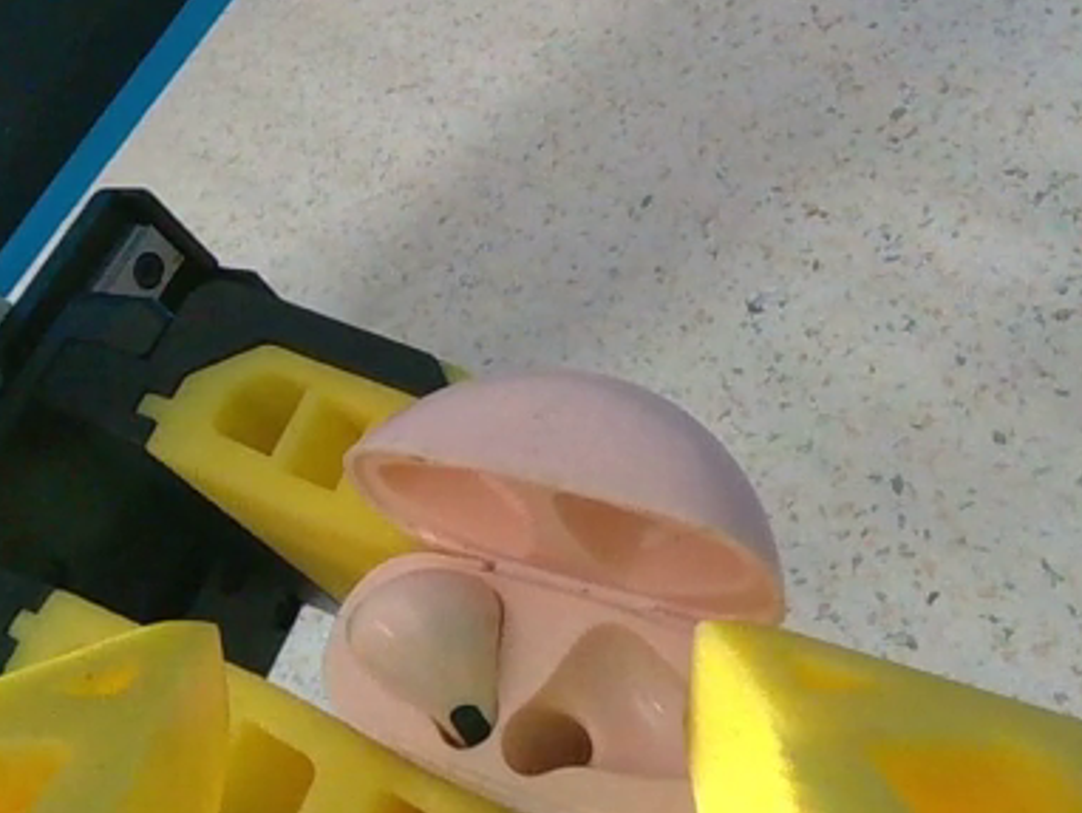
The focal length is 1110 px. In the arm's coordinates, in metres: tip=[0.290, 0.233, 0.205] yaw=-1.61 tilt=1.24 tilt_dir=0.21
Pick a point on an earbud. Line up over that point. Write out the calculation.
Earbud: pixel (423, 633)
Going straight down, the gripper lands at: (562, 727)
Gap right in the image ≈ -0.011 m
Gap up in the image ≈ 0.010 m
Image right, in the arm's axes = (cos(yaw), sin(yaw)) = (cos(-1.61), sin(-1.61)) = (-0.039, -0.999)
Image up, in the arm's axes = (-sin(yaw), cos(yaw)) = (0.999, -0.039)
Move = gap right × image right + gap up × image up = -0.011 × (-0.039, -0.999) + 0.010 × (0.999, -0.039) = (0.010, 0.011) m
Goal = tip + move = (0.290, 0.233) + (0.010, 0.011) = (0.300, 0.244) m
Length of the move = √(0.010² + 0.011²) = 0.015 m
Lined up already (within 0.02 m)? 0.015 < 0.02, so yes
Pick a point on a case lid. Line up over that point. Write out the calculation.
Case lid: pixel (576, 477)
Going straight down, the gripper lands at: (562, 727)
Gap right in the image ≈ 0.011 m
Gap up in the image ≈ 0.016 m
Image right, in the arm's axes = (cos(yaw), sin(yaw)) = (cos(-1.61), sin(-1.61)) = (-0.039, -0.999)
Image up, in the arm's axes = (-sin(yaw), cos(yaw)) = (0.999, -0.039)
Move = gap right × image right + gap up × image up = 0.011 × (-0.039, -0.999) + 0.016 × (0.999, -0.039) = (0.016, -0.012) m
Goal = tip + move = (0.290, 0.233) + (0.016, -0.012) = (0.306, 0.221) m
Length of the move = √(0.016² + (-0.012)²) = 0.02000 m
Lined up already (within 0.02 m)? 0.02000 ≥ 0.02, so no
